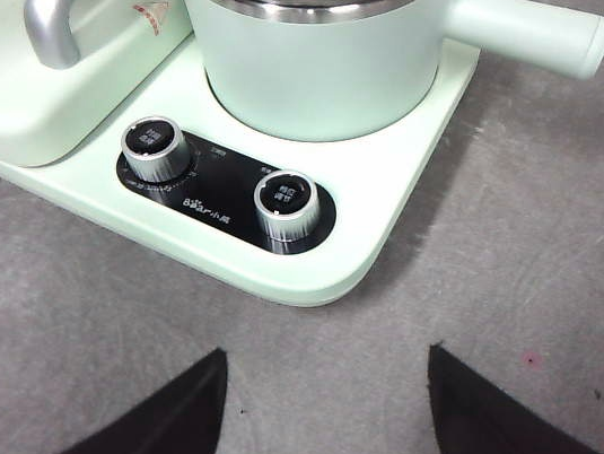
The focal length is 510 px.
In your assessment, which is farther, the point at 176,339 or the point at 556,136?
the point at 556,136

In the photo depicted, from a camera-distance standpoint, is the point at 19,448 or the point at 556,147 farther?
the point at 556,147

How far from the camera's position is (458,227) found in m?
0.334

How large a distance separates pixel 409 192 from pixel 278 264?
9.1 cm

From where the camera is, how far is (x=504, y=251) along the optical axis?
12.67 inches

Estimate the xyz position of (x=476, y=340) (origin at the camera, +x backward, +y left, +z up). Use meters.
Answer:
(-0.290, -0.102, -0.066)

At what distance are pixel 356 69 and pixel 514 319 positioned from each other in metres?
0.170

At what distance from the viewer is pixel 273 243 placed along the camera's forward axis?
269mm

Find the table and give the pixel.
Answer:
(543, 346)

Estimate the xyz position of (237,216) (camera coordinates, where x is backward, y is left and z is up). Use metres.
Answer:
(-0.280, 0.035, 0.006)

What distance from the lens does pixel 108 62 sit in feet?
1.019

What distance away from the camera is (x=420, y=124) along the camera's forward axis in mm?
311

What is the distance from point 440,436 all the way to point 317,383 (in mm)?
181

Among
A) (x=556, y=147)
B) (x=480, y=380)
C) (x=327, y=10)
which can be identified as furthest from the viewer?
(x=556, y=147)

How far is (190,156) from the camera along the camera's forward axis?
0.298 metres

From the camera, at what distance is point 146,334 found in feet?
1.004

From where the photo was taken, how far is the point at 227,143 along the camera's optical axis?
1.022 feet

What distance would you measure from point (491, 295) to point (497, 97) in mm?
175
